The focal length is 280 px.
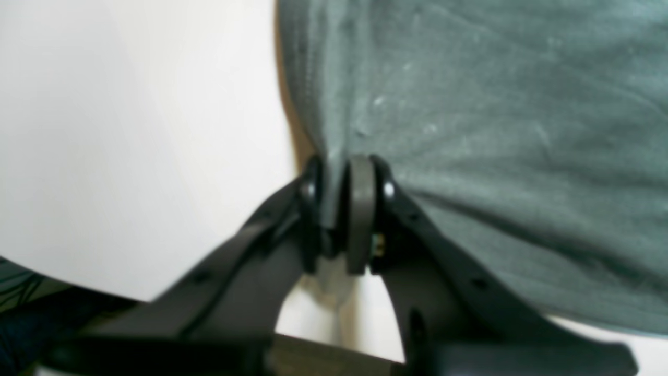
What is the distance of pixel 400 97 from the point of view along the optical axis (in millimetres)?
127

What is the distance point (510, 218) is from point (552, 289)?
0.132ft

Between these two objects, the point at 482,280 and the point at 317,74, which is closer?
the point at 482,280

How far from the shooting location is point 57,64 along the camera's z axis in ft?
0.424

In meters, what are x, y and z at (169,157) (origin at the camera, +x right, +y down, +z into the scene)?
(-0.077, -0.015, 0.128)

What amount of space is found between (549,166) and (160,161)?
0.179 m

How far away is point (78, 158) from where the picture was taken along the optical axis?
129 millimetres

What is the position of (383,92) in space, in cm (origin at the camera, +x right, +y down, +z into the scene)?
(2.0, -4.4, 12.6)

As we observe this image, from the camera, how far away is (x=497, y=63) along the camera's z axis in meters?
0.129

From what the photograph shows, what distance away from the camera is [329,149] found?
0.109 meters

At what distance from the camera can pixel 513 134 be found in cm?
13.1

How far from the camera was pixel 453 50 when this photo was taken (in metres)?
0.128

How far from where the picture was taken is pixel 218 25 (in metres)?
0.127

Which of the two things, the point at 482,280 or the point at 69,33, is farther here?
the point at 69,33

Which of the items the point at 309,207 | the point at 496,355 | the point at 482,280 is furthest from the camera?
the point at 309,207

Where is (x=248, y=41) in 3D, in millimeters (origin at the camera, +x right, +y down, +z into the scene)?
(-41, -68, 127)

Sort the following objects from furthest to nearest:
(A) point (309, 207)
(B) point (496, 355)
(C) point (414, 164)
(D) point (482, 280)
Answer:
1. (C) point (414, 164)
2. (A) point (309, 207)
3. (D) point (482, 280)
4. (B) point (496, 355)

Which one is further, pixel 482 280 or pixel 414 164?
pixel 414 164

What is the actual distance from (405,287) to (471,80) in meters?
0.101

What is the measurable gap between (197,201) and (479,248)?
132mm

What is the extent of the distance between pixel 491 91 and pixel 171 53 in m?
0.148

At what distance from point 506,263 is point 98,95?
0.672ft

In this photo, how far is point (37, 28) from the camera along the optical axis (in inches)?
5.10
